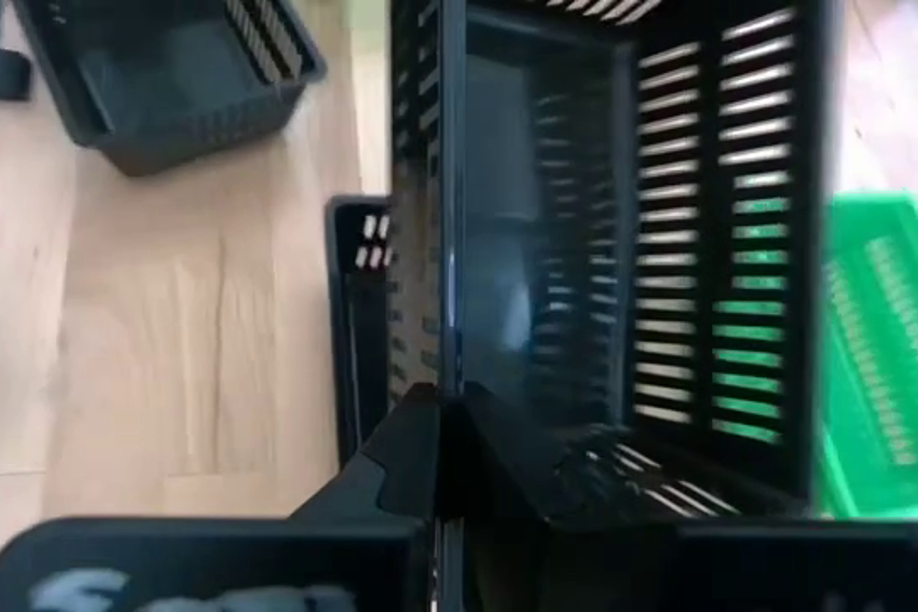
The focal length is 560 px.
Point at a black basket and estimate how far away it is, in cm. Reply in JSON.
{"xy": [179, 79], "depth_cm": 28.9}
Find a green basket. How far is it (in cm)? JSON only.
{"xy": [874, 339], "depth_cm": 29.3}
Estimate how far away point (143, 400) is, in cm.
23.7
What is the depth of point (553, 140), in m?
0.174
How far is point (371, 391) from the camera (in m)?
0.255
